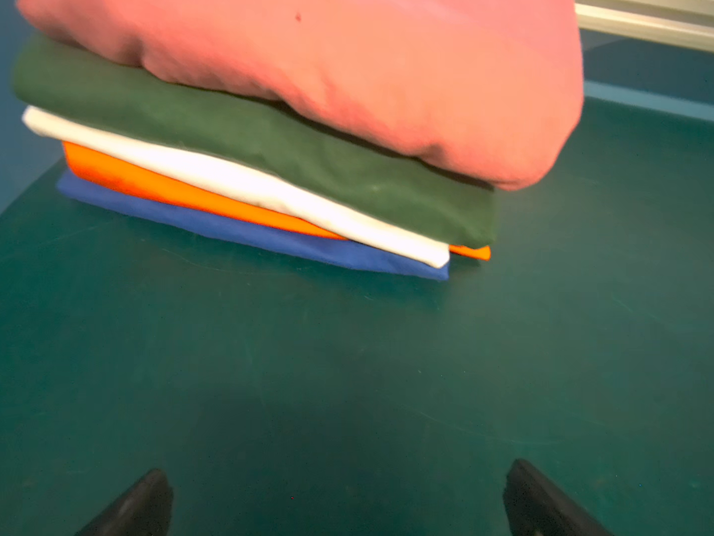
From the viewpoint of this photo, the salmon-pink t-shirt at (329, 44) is 12.7 cm away.
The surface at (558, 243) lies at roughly 22.6 cm from the camera.
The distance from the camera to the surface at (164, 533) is 8.5 cm.
